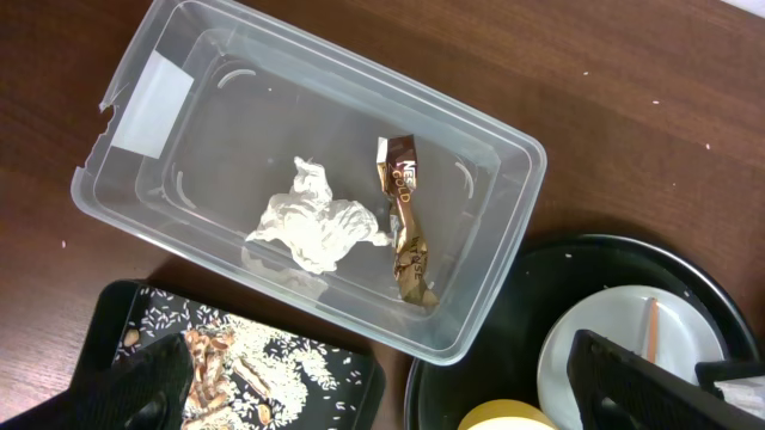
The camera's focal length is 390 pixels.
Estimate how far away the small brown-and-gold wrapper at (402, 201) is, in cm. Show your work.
Physical size: about 15.2 cm
Edges: (393, 139), (418, 305)
Apparent size = sqrt((418 - 393)^2 + (305 - 139)^2) = 168 px
Distance = focal length * physical size / apparent size = 390 * 15.2 / 168 = 35.3 cm
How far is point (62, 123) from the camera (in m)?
0.381
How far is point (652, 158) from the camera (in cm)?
40.1
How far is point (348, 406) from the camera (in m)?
0.390
